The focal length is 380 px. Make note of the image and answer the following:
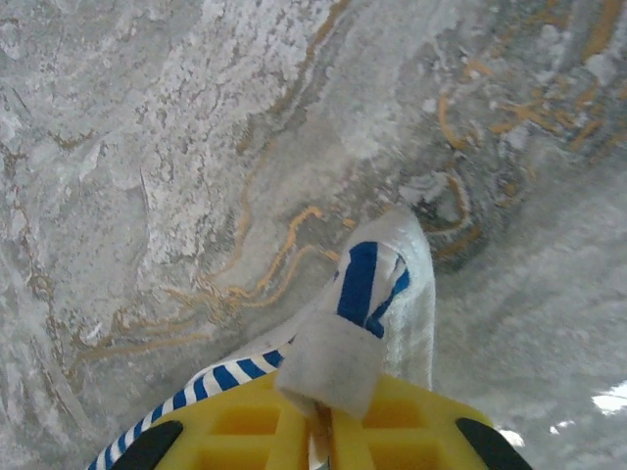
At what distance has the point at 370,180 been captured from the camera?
9.6 cm

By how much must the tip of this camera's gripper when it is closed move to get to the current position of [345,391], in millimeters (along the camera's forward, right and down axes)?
(-28, 4, -9)

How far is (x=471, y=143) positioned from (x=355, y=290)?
0.150ft

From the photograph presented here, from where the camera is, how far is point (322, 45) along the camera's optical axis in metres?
0.096

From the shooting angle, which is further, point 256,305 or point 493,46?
point 256,305

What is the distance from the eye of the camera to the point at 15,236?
0.140m

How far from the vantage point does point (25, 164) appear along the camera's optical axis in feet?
0.439

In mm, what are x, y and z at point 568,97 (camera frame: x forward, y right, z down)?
(81, 54, -30)

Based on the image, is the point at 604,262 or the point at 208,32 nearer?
the point at 604,262

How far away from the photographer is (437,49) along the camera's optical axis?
0.088 m

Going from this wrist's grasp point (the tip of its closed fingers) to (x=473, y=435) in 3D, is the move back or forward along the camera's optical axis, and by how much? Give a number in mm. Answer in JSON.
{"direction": "back", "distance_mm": 34}

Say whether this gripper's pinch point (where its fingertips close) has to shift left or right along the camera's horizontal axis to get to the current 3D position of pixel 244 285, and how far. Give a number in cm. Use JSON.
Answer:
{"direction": "left", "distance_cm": 2.2}

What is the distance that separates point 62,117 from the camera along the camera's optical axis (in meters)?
0.126

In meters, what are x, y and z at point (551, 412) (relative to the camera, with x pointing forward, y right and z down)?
(0.089, 0.056, 0.042)

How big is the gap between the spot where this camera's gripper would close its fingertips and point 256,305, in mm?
29

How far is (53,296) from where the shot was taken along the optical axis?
0.137m

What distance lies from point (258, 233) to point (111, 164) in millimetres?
56

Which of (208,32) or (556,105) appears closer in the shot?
(556,105)

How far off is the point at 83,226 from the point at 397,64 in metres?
0.112

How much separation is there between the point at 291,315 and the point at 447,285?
43mm

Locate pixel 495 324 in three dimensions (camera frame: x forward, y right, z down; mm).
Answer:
(91, 43, 21)

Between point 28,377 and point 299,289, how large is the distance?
12.0cm

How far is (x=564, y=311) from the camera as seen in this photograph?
0.086 meters

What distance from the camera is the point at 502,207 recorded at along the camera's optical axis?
8.7cm

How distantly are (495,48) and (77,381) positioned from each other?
0.167 m
